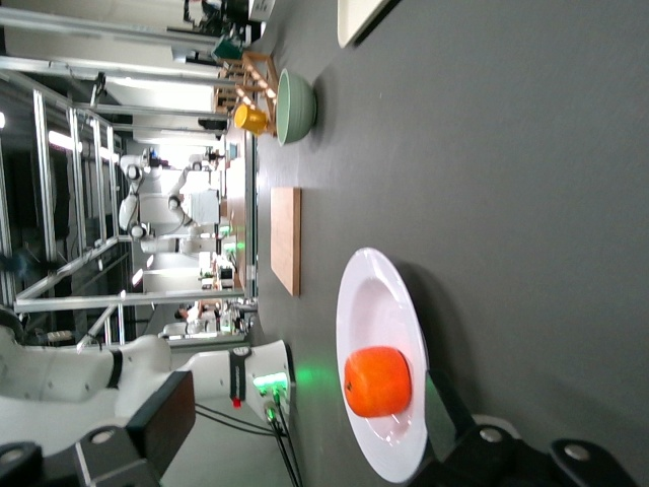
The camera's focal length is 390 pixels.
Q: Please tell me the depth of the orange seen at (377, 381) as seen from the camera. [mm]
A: approximately 361 millimeters
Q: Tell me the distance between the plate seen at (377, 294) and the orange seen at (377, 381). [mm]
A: approximately 98 millimeters
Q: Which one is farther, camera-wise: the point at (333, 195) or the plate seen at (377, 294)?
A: the point at (333, 195)
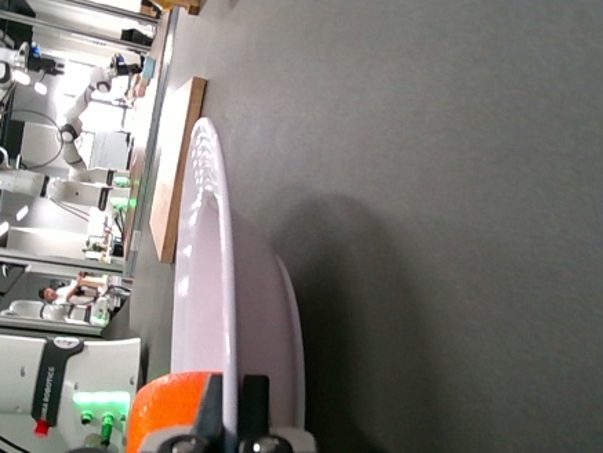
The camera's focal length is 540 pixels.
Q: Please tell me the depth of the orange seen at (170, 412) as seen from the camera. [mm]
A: approximately 173 millimeters
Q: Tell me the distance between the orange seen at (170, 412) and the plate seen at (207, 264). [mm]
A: approximately 117 millimeters
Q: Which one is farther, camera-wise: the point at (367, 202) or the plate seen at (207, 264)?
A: the plate seen at (207, 264)
